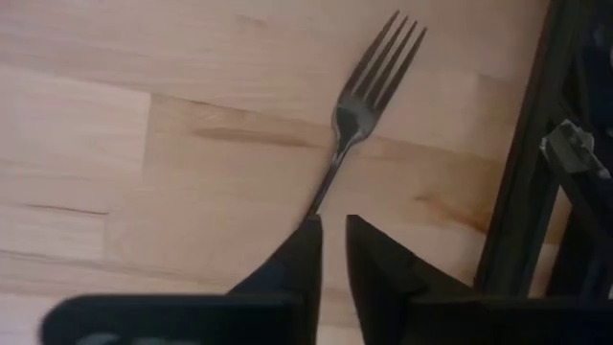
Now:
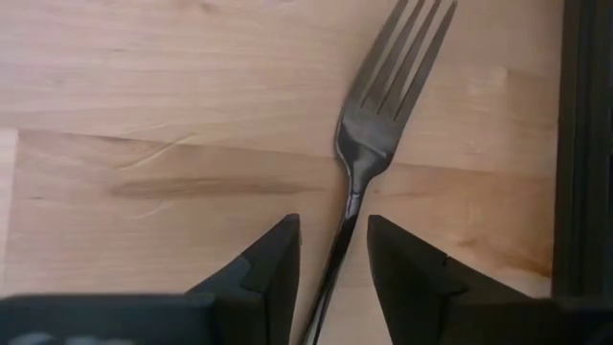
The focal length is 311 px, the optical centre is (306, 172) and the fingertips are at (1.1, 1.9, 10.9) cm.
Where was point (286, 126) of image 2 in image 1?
[301, 103]
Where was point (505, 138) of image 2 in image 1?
[467, 127]
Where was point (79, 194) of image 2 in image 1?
[178, 132]
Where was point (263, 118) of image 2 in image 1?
[287, 97]
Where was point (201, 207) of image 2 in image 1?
[242, 148]
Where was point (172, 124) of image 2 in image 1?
[231, 96]
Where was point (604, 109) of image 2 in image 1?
[545, 115]
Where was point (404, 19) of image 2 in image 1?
[388, 38]
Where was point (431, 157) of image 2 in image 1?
[403, 135]
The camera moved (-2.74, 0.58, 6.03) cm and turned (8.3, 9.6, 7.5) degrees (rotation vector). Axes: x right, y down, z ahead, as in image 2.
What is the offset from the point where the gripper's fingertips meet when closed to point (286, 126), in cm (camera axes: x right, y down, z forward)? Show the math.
In image 1: (301, 103)
Lens distortion: small
With the camera's turn undone = (301, 103) rotated by (-8.3, -9.6, -7.5) degrees = (243, 153)
Parallax in x = 243 - 286 = -43 px
Pixels from centre = 243 - 306 = -63 px
Depth = (focal length * move right - pixels from centre * move ahead) / parallax = (311 * (-2.74) - (-63) * 6.03) / (-43) = (-852.14 - (-379.89)) / (-43) = -472.25 / (-43) = 11.0 cm
Right of the camera = (x - centre x) * depth / focal length = (286 - 306) * 11.0 / 311 = -0.7 cm
Down from the camera = (y - centre y) * depth / focal length = (126 - 172) * 11.0 / 311 = -1.6 cm
Offset = (right, down, depth) - fingertips = (-0.7, -1.6, 11.0) - (1.1, 1.9, 10.9) = (-1.8, -3.5, 0.1) cm
Between the fingers? no
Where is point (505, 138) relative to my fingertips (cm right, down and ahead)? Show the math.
In image 1: (467, 127)
Lens distortion: small
With the camera's turn undone = (467, 127) rotated by (-8.3, -9.6, -7.5) degrees = (400, 158)
Parallax in x = 400 - 505 = -105 px
Pixels from centre = 400 - 306 = 94 px
Depth = (focal length * move right - pixels from centre * move ahead) / parallax = (311 * (-2.74) - 94 * 6.03) / (-105) = (-852.14 - 566.82) / (-105) = -1418.96 / (-105) = 13.5 cm
Right of the camera = (x - centre x) * depth / focal length = (505 - 306) * 13.5 / 311 = 8.6 cm
Down from the camera = (y - centre y) * depth / focal length = (138 - 172) * 13.5 / 311 = -1.5 cm
Offset = (right, down, depth) - fingertips = (8.6, -1.5, 13.5) - (1.1, 1.9, 10.9) = (7.5, -3.4, 2.6) cm
Between the fingers? no
